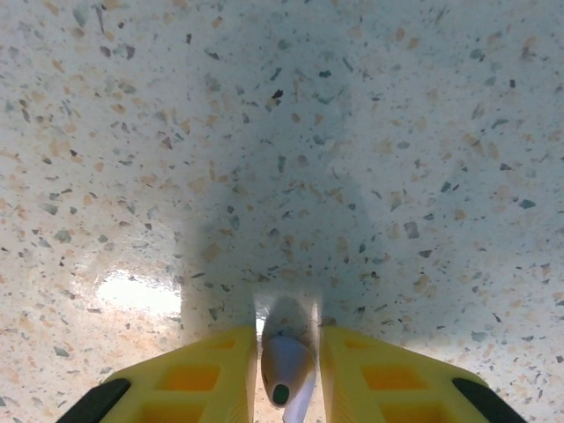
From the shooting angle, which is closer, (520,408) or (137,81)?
(137,81)

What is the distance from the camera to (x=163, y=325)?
91mm

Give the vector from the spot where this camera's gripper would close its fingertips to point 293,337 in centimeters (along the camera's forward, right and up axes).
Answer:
(0.1, 0.1, 0.1)

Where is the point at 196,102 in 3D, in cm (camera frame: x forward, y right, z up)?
(7.2, -1.8, 2.4)

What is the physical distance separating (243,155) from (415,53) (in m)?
0.04

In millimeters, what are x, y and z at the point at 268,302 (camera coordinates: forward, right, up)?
(90, -4, -23)

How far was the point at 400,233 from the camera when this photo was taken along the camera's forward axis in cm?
8.4

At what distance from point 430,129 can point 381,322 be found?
0.170ft

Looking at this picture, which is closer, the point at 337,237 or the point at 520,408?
the point at 337,237

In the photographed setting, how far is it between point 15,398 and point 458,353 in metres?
0.13

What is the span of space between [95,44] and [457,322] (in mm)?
110

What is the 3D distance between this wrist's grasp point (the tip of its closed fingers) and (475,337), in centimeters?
5.3

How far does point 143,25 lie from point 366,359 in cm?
8.0

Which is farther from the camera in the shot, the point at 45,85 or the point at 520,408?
the point at 520,408

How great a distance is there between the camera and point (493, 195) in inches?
3.21

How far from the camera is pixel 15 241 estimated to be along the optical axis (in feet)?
0.27

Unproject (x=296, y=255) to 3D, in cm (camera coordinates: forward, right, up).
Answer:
(8.5, 0.3, -1.0)

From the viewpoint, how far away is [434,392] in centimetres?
5.8

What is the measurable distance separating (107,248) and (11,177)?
1.01 inches

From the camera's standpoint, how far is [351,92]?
73mm

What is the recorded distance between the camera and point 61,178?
0.08m

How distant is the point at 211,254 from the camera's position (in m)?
0.09

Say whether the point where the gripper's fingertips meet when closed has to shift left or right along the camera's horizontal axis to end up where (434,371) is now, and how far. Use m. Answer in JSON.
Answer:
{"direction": "right", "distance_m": 0.027}

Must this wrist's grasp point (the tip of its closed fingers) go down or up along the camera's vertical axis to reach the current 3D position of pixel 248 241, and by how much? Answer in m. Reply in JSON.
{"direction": "up", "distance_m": 0.028}

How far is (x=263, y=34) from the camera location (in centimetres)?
6.8
